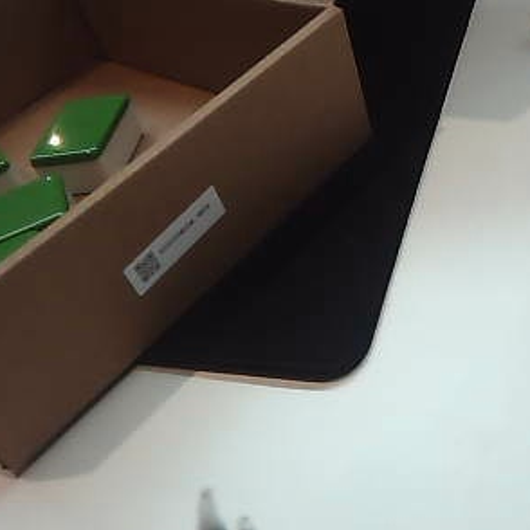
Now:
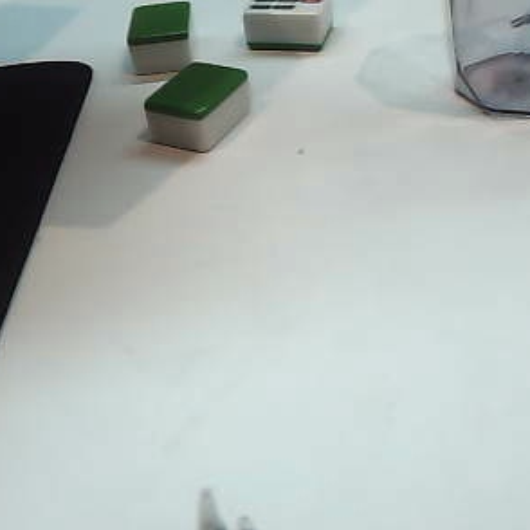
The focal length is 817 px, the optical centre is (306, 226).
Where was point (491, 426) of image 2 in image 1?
out of view
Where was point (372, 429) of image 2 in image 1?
out of view
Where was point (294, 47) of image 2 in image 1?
out of view
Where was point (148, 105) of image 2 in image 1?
out of view
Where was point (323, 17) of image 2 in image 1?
out of view
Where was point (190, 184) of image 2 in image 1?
out of view
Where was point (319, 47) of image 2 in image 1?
out of view
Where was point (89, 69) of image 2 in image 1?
out of view
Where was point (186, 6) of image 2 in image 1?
out of view
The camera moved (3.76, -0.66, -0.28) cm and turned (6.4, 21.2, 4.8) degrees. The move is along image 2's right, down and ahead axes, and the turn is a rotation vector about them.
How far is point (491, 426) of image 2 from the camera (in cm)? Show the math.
Match in image 1: out of view, so can't triangulate
Estimated depth ≈ 24.3 cm
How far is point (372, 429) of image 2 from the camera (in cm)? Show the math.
Match in image 1: out of view, so can't triangulate
Estimated depth ≈ 24.6 cm
